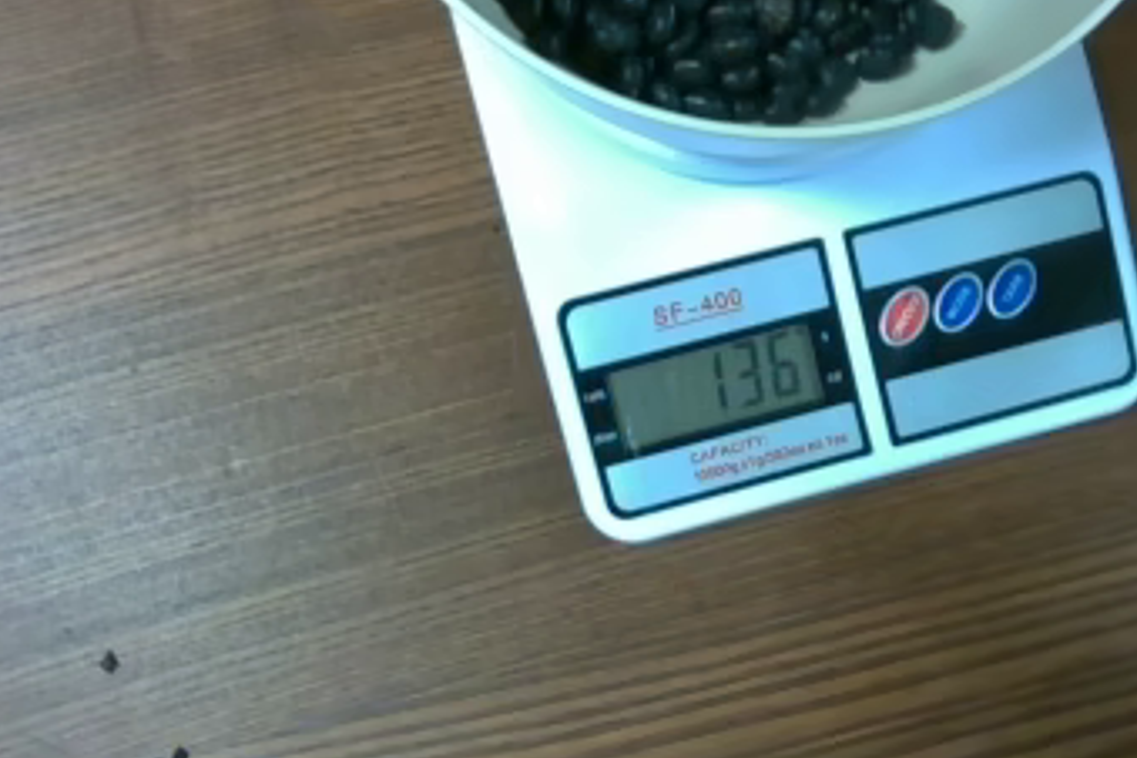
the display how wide 20 millimeters
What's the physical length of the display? 50 millimeters
